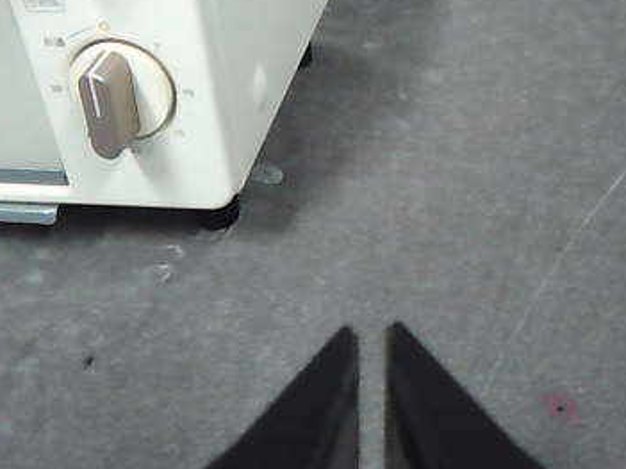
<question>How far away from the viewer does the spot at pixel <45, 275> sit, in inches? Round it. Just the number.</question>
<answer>13</answer>
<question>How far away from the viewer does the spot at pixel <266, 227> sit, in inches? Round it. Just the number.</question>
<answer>13</answer>
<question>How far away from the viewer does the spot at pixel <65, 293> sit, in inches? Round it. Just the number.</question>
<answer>12</answer>
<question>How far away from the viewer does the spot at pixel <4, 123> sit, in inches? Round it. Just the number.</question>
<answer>12</answer>
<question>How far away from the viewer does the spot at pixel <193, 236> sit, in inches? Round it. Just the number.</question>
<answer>13</answer>
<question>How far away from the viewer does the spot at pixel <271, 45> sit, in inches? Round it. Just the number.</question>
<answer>13</answer>
